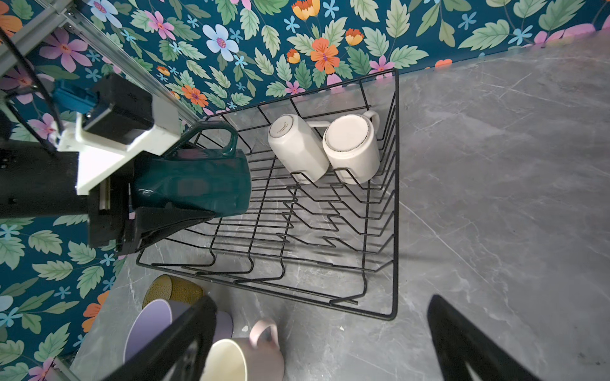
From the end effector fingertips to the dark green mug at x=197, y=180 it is 174 mm.
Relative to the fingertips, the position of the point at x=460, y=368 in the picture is lower.
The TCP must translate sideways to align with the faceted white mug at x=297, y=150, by 30 mm left.
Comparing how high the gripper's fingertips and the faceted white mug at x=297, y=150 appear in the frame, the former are lower.
